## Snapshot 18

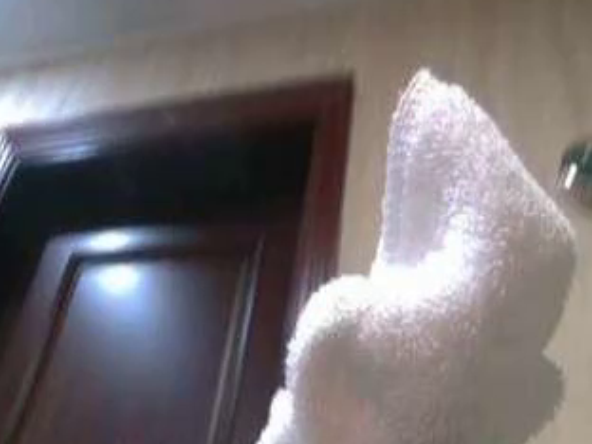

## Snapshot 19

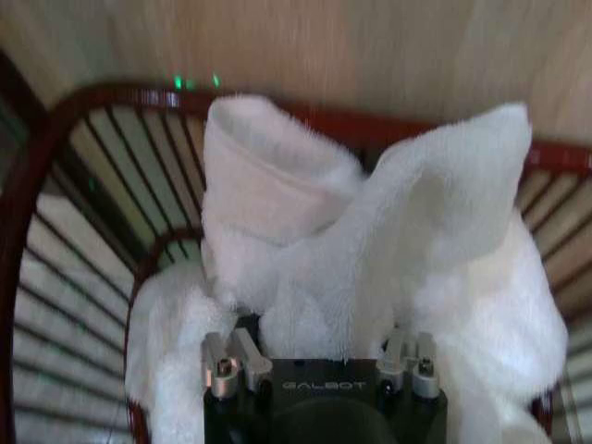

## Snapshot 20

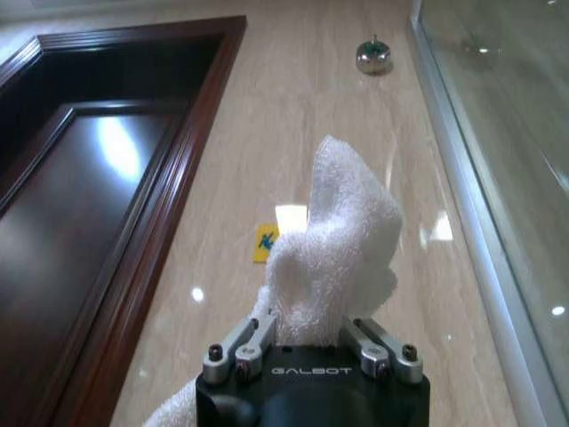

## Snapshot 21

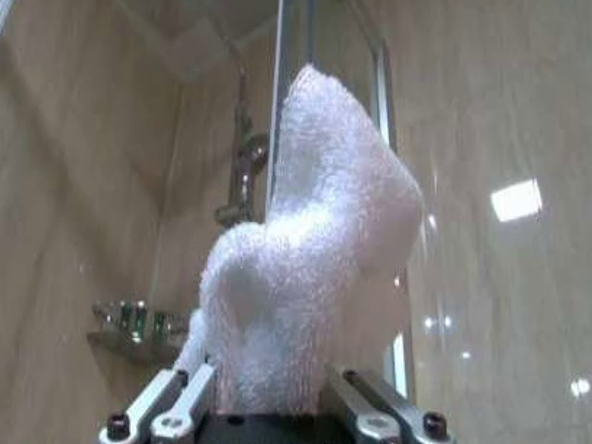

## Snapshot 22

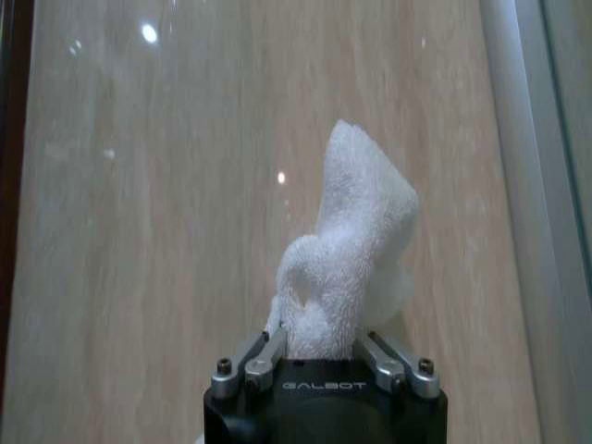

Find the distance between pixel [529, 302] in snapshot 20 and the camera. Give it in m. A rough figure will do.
Approximately 0.4 m.
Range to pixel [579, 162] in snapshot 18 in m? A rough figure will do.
Approximately 0.9 m.
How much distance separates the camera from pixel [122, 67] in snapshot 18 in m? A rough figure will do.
Approximately 1.5 m.
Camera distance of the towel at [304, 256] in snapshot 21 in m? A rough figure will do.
Approximately 0.2 m.
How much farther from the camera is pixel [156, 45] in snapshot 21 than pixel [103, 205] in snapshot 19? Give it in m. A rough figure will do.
1.4 m.
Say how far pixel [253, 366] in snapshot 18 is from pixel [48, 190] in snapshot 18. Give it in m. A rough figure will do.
Approximately 0.6 m.
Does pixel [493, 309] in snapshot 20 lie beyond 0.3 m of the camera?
Yes.
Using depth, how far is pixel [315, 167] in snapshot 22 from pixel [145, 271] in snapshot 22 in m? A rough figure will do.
Approximately 0.2 m.
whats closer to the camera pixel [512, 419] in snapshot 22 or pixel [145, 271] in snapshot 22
Pixel [512, 419] in snapshot 22.
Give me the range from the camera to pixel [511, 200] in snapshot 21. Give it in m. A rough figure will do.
Approximately 1.0 m.
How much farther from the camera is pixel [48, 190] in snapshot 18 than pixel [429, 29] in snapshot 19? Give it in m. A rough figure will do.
1.2 m.
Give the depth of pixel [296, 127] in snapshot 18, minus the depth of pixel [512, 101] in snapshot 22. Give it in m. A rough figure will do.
1.0 m.
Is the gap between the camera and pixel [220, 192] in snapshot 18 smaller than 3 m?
Yes.
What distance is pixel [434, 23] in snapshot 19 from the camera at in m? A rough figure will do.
Approximately 0.2 m.
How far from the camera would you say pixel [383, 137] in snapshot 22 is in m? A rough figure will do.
Approximately 0.3 m.
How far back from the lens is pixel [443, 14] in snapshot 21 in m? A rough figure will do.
Approximately 1.4 m.
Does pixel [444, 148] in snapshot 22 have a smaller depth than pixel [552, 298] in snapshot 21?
Yes.
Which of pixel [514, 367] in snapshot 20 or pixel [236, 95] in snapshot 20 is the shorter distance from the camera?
Pixel [514, 367] in snapshot 20.
